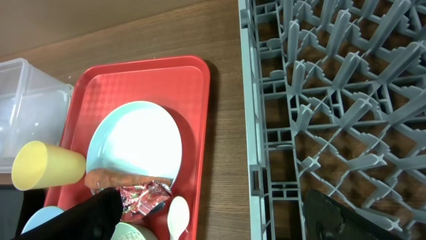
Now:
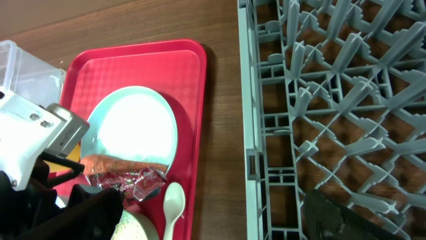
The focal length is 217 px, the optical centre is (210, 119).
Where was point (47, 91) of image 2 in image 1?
[55, 105]
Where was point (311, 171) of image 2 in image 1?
[315, 186]
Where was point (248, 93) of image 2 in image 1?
[251, 108]
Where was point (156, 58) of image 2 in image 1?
[161, 73]
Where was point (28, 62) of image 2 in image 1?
[38, 77]
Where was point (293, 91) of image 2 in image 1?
[295, 106]
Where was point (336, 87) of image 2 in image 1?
[337, 102]
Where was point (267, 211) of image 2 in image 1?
[271, 226]
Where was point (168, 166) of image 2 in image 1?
[172, 180]
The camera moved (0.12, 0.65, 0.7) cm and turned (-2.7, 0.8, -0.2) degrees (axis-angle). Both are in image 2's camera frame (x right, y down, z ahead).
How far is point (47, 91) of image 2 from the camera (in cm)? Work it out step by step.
In image 1: (55, 105)
Lens distortion: small
With the camera's turn undone = (55, 105) rotated by (2.7, -0.8, 0.2) degrees = (50, 94)
Shift in x = 50 − 47 = 3 px, too small to triangulate
Depth by eye ≈ 42.0 cm
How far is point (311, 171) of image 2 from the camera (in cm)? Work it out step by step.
In image 1: (315, 186)
Lens distortion: small
With the camera's turn undone = (315, 186) rotated by (2.7, -0.8, 0.2) degrees = (310, 175)
Shift in y = 175 − 171 = 4 px, too small to triangulate
Depth by eye ≈ 27.1 cm
